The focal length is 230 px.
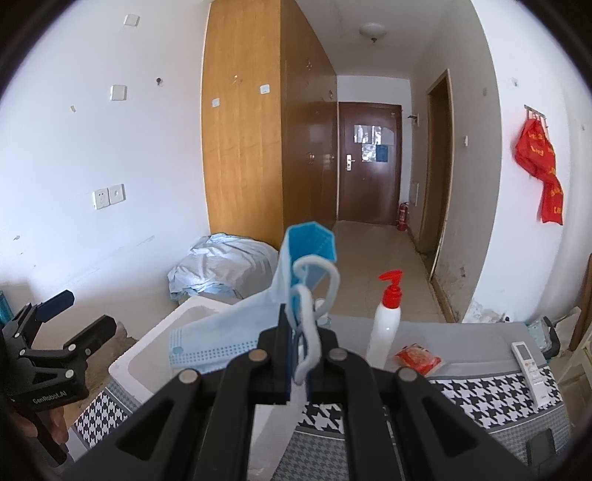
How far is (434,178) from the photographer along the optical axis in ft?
7.078

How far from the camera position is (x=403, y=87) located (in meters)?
2.620

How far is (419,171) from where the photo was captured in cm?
262.9

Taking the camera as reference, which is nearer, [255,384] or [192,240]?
[255,384]

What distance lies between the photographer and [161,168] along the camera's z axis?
1.067 metres

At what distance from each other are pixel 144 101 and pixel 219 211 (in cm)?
92.7

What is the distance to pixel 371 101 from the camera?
2.898 m

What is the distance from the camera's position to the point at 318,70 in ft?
5.845

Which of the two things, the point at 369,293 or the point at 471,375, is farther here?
the point at 369,293

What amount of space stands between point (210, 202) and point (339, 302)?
4.095 feet

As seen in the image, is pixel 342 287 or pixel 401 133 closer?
pixel 342 287

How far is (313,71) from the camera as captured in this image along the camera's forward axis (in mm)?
1646

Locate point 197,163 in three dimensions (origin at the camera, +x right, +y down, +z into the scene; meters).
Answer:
(-0.669, -0.594, 1.342)

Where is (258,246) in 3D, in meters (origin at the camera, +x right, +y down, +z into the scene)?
(-0.242, -0.036, 1.418)

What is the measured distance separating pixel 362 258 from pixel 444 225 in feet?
3.337

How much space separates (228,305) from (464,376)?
437 millimetres

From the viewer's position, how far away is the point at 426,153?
7.362 ft
